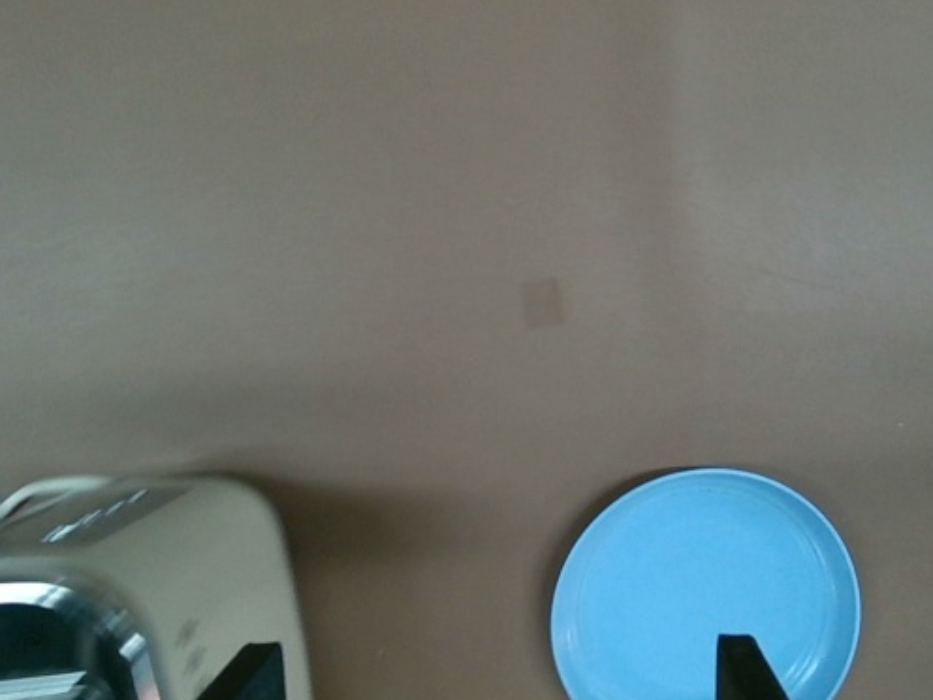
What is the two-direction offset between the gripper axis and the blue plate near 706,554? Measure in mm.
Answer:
110 mm right, 81 mm down
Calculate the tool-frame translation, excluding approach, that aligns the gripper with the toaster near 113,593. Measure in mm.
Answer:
166 mm left, 36 mm down
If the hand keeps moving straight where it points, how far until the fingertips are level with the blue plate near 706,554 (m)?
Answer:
Around 0.304 m
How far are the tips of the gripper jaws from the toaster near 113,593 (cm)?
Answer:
Around 21.0 cm
